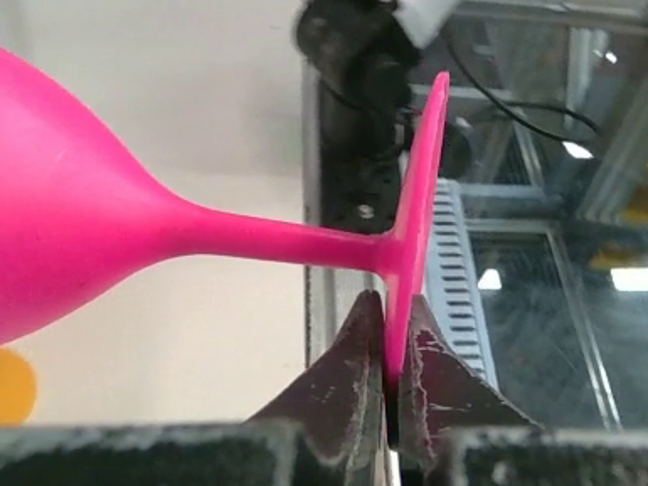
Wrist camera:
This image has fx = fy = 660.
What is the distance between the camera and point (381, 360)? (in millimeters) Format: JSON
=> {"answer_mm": 104}
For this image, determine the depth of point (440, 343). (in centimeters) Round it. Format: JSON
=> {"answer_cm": 11}
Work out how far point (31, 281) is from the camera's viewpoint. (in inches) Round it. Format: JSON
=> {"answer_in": 5}
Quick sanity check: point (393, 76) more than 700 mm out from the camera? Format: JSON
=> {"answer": false}
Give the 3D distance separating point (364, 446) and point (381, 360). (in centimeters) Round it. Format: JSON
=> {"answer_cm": 4}
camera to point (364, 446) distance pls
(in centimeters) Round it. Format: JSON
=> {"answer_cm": 7}
